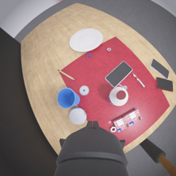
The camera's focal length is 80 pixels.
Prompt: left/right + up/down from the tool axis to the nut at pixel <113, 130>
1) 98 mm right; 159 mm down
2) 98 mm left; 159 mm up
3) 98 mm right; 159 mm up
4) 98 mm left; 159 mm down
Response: 1

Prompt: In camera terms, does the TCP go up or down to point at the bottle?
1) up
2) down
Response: 1

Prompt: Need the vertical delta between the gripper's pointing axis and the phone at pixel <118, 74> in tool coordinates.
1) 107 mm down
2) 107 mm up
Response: 2

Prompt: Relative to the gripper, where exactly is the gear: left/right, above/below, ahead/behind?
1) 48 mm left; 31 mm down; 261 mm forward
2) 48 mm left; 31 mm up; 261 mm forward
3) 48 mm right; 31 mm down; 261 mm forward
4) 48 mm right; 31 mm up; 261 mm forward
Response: 2

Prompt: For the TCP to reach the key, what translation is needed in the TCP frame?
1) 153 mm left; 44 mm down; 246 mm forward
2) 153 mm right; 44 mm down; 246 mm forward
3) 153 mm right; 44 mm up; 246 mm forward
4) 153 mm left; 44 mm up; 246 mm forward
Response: 3

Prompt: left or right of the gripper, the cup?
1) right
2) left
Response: 2

